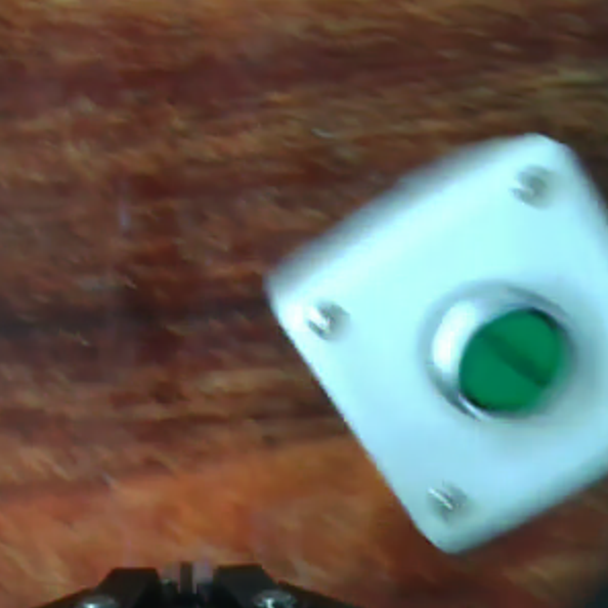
the depth at the green button (centimeters)? Just the number.
=> 19.2
The green button width (centimeters)? Just the number.
=> 2.0
